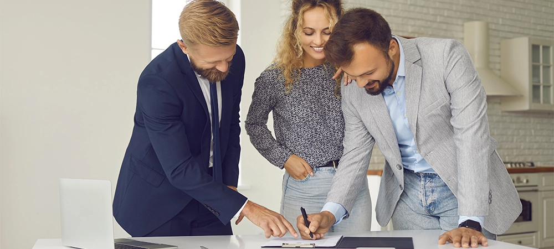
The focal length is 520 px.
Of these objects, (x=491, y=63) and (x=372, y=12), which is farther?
(x=491, y=63)

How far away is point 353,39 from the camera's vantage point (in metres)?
1.78

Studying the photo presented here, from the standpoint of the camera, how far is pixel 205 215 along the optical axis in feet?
6.78

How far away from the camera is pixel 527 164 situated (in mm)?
6027

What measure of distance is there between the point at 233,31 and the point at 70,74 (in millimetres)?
2455

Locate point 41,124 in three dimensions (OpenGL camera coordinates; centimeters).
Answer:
(-169, 0, -375)

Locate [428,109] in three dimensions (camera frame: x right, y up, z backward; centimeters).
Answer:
(53, 5, -184)

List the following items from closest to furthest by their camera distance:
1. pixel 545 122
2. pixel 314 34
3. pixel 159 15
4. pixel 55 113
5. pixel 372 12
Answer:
pixel 372 12, pixel 314 34, pixel 55 113, pixel 159 15, pixel 545 122

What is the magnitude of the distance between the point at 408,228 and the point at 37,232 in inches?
112

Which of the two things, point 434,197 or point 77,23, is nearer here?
point 434,197

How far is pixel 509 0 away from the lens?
244 inches

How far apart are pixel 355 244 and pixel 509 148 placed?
5.19m

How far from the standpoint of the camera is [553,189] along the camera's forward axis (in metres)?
5.50

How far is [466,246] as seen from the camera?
5.12 ft

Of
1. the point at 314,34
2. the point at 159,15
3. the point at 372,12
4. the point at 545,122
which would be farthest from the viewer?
the point at 545,122

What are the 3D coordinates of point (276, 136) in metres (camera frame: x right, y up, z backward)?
(0.00, -0.06, -2.44)

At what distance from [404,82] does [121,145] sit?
275cm

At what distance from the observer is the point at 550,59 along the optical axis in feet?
20.2

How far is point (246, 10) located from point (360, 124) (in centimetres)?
281

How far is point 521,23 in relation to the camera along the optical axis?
6.31 meters

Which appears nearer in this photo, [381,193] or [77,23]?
[381,193]

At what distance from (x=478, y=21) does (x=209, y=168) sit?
15.2 ft

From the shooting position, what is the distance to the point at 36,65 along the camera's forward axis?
3727 mm
